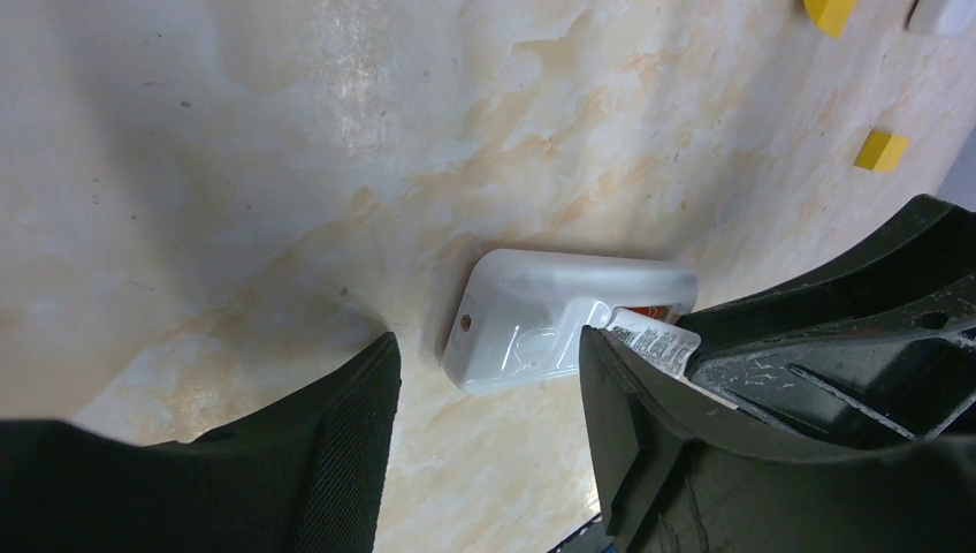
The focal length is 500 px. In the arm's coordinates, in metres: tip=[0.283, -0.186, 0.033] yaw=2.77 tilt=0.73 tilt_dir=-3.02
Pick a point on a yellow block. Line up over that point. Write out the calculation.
Yellow block: at (883, 150)
Spot straight below the gripper: (491, 337)
Error right in the image: about 0.337 m
Error up in the image: about -0.006 m, ignoring height (the point only appears above the landing spot because of the viewpoint)
Image right, in the arm's axes = (cos(yaw), sin(yaw)) = (cos(2.77), sin(2.77)) = (-0.932, 0.363)
Image up, in the arm's axes = (-sin(yaw), cos(yaw)) = (-0.363, -0.932)
Move = error right * image right + error up * image up = 0.337 * (-0.932, 0.363) + (-0.006) * (-0.363, -0.932) = (-0.312, 0.128) m
Goal = tip + move = (0.283, -0.186) + (-0.312, 0.128) = (-0.029, -0.058) m
Length of the move = sqrt((-0.312)^2 + 0.128^2) = 0.337 m
Lined up to begin with (within 0.02 m)? 0.337 >= 0.02, so no
